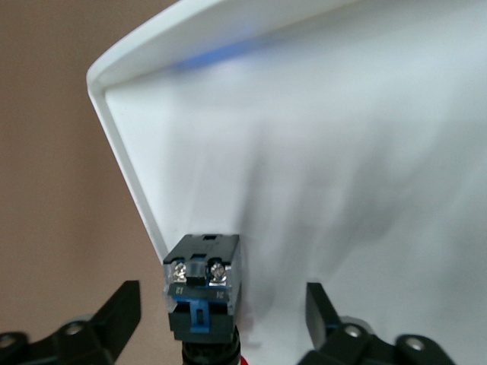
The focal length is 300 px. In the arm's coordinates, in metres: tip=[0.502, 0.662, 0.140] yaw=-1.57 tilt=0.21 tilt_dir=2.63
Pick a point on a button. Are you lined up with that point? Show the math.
Button: pixel (204, 293)
Where the gripper would land: (226, 290)
Offset right in the picture ≈ -0.005 m
Offset up in the picture ≈ 0.020 m
Picture right, in the arm's axes = (cos(yaw), sin(yaw)) = (cos(-1.57), sin(-1.57)) = (0.001, -1.000)
Picture up, in the arm's axes = (-sin(yaw), cos(yaw)) = (1.000, 0.001)
Move = offset right * picture right + offset up * picture up = -0.005 * (0.001, -1.000) + 0.020 * (1.000, 0.001) = (0.020, 0.005) m
Target = tip + move = (0.502, 0.662) + (0.020, 0.005) = (0.522, 0.667) m
Distance to move = sqrt(0.020^2 + 0.005^2) = 0.021 m
Lined up (within 0.02 m)? 0.021 >= 0.02, so no
